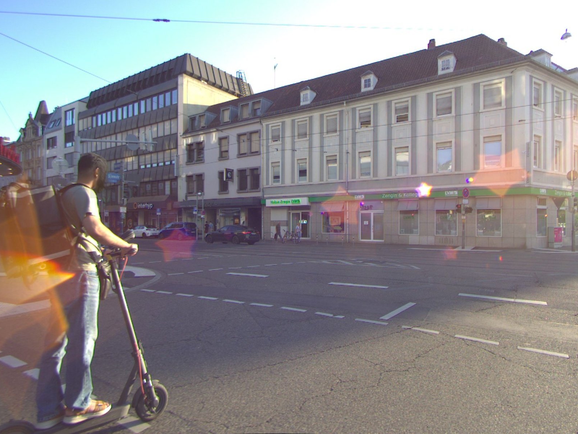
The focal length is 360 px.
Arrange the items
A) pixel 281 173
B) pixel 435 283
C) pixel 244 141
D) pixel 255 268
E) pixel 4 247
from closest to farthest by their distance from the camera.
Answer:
pixel 4 247 < pixel 435 283 < pixel 255 268 < pixel 281 173 < pixel 244 141

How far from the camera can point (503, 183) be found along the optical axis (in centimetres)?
2288

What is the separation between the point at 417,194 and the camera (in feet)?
85.3

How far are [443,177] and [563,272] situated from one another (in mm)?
15876

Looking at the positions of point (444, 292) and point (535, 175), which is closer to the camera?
point (444, 292)

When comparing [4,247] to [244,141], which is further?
[244,141]

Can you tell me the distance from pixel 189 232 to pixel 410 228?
2026 centimetres

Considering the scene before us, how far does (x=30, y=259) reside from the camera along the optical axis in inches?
85.3

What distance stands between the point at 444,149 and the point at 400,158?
308 cm

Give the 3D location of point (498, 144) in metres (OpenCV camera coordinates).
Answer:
(13.58, -4.54, 23.54)

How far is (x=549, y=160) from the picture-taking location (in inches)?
977

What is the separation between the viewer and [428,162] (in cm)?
2581

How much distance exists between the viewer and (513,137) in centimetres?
2297

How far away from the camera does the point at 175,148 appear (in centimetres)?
4109

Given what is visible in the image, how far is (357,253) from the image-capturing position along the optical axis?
1618 centimetres

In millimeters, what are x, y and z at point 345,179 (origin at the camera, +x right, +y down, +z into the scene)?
(4632, -2926, 29232)

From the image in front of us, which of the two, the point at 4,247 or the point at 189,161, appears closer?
the point at 4,247

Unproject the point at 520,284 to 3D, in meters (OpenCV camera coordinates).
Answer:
(5.38, 1.50, 8.45)

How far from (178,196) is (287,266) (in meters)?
31.7

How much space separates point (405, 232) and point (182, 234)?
20.6m

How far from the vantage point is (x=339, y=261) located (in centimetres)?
1291

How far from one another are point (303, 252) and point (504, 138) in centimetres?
1616

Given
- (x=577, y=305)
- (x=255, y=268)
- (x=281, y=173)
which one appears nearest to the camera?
(x=577, y=305)
